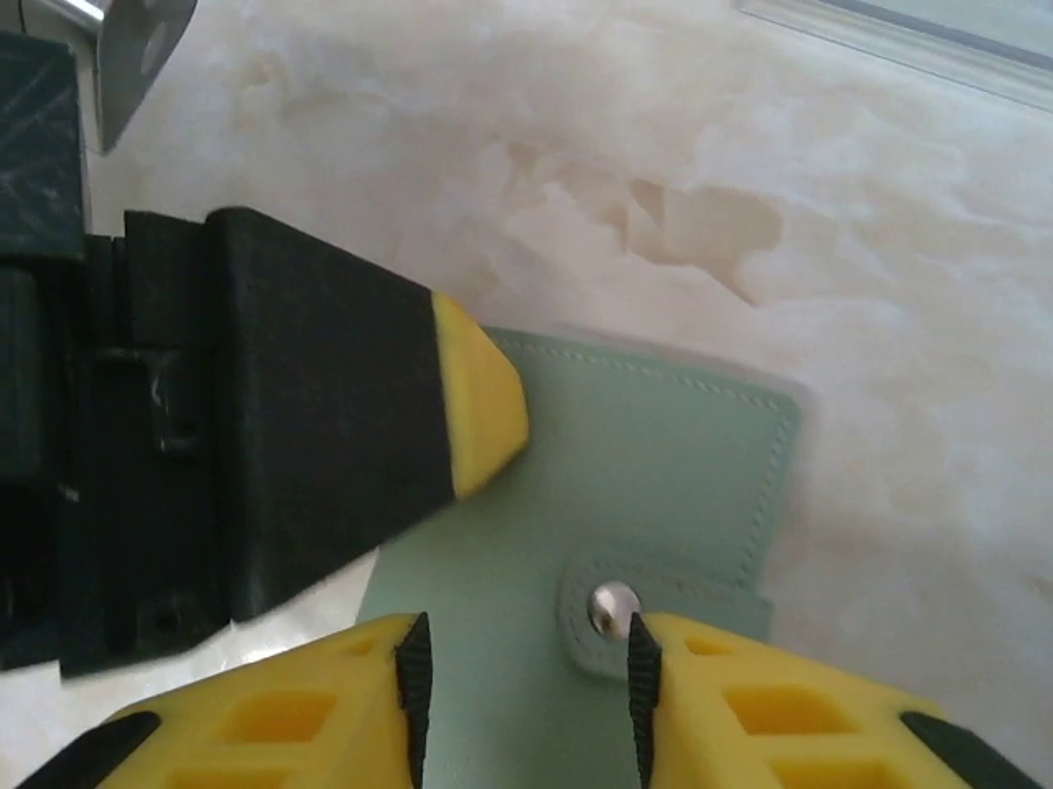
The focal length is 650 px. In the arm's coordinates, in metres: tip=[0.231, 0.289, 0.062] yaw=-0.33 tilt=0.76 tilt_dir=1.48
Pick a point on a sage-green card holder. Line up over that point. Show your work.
Sage-green card holder: pixel (658, 477)
Spot straight below the gripper: (576, 629)
Offset right in the picture: about 0.018 m
Offset up in the picture: about 0.033 m
Picture right, in the arm's axes = (cos(yaw), sin(yaw)) = (cos(-0.33), sin(-0.33)) = (0.946, -0.324)
Picture up, in the arm's axes = (-sin(yaw), cos(yaw)) = (0.324, 0.946)
Move = offset right * picture right + offset up * picture up = 0.018 * (0.946, -0.324) + 0.033 * (0.324, 0.946) = (0.028, 0.025) m
New position = tip + move = (0.231, 0.289) + (0.028, 0.025) = (0.259, 0.314) m
Distance to move = sqrt(0.028^2 + 0.025^2) = 0.038 m
Already lined up (within 0.02 m)? 0.038 >= 0.02, so no
